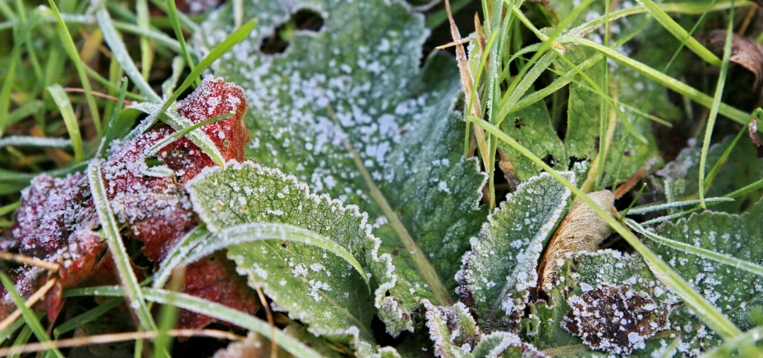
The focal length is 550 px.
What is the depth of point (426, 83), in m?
0.224
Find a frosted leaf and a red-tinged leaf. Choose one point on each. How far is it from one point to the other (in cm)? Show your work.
Frosted leaf: pixel (298, 260), depth ~ 16.0 cm
Red-tinged leaf: pixel (217, 130), depth ~ 16.3 cm
Offset across the image ~ 4.6 cm
Depth offset = 16.3 - 16.0 = 0.3 cm
Distance = sqrt(offset across the image**2 + depth offset**2) = sqrt(4.6**2 + 0.3**2) = 4.6 cm
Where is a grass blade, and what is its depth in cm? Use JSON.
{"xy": [638, 245], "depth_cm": 13.8}
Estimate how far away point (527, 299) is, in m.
0.157
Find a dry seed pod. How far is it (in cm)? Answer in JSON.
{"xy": [576, 234], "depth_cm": 17.2}
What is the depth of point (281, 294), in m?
0.147
